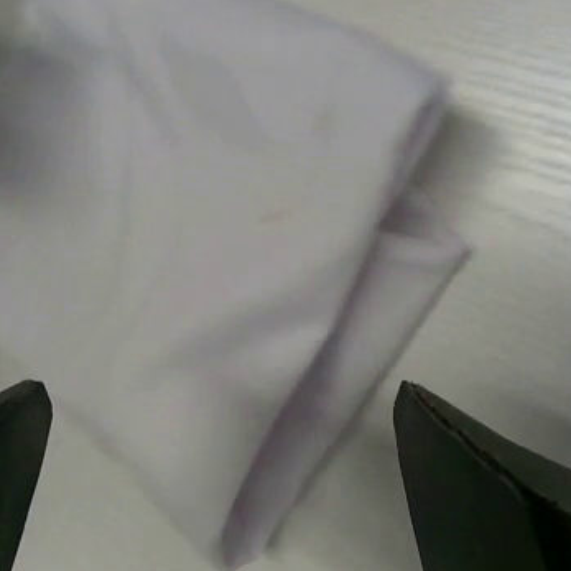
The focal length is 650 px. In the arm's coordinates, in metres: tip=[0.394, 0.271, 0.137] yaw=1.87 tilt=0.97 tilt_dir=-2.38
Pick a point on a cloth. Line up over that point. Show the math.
Cloth: at (206, 249)
Spot straight below the gripper: (400, 354)
Gap right in the image ≈ -0.061 m
Gap up in the image ≈ 0.039 m
Image right, in the arm's axes = (cos(yaw), sin(yaw)) = (cos(1.87), sin(1.87)) = (-0.295, 0.956)
Image up, in the arm's axes = (-sin(yaw), cos(yaw)) = (-0.956, -0.295)
Move = gap right × image right + gap up × image up = -0.061 × (-0.295, 0.956) + 0.039 × (-0.956, -0.295) = (-0.019, -0.070) m
New position = tip + move = (0.394, 0.271) + (-0.019, -0.070) = (0.375, 0.201) m
Distance to move = √((-0.019)² + (-0.070)²) = 0.073 m
Lined up before the move (within 0.02 m)? 0.073 ≥ 0.02, so no
